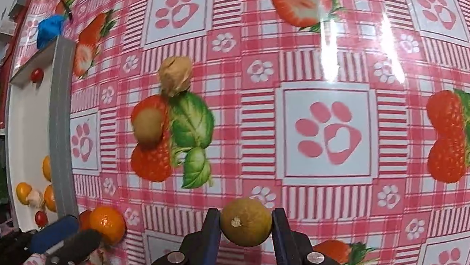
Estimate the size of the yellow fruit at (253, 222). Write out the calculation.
Actual size: about 2.5 cm
Opposite edges: (220, 222), (271, 222)
Size in the image = 271 - 220 = 51 px
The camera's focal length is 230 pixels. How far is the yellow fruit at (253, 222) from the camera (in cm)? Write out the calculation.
Distance from the camera = focal length * actual size / size in the image = 230 * 2.5 / 51 = 11.3 cm
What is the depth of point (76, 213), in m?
0.215
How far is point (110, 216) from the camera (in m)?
0.182
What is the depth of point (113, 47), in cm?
19.5
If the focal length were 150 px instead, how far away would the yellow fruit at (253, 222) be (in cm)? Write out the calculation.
Distance from the camera = focal length * actual size / size in the image = 150 * 2.5 / 51 = 7.4 cm
